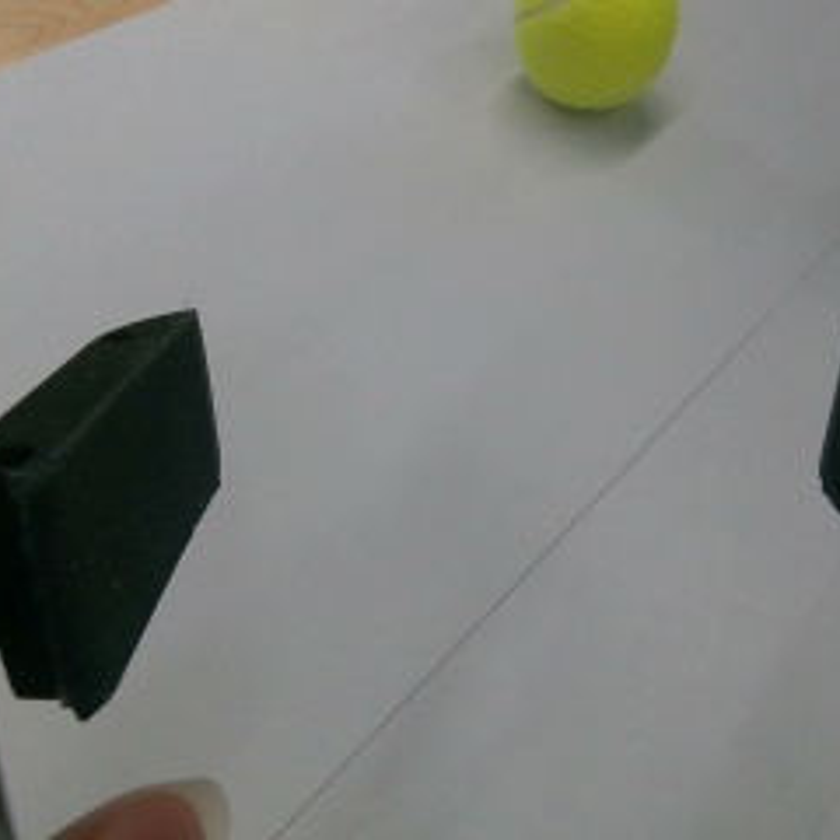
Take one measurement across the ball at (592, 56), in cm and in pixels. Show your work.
Real size ~ 5.8 cm
Edge pixels: (519, 56), (666, 56)
Size in pixels = 666 - 519 = 147 px
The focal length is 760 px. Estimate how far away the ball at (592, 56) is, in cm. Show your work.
Distance = focal length * real size / size in pixels = 760 * 5.8 / 147 = 30.0 cm
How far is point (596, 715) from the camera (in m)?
0.190
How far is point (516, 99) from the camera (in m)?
0.332
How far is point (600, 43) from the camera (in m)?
0.287
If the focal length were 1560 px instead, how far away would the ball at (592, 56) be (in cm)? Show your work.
Distance = focal length * real size / size in pixels = 1560 * 5.8 / 147 = 61.6 cm
